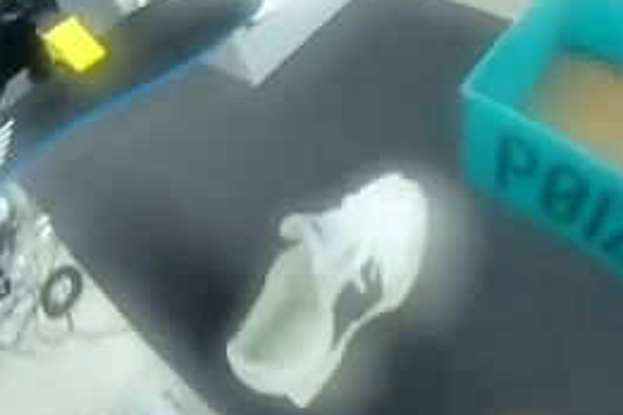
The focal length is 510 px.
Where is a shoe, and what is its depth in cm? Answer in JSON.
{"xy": [349, 265], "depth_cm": 49.1}
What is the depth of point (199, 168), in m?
0.713
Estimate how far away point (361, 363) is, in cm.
54.2
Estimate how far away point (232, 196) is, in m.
0.675
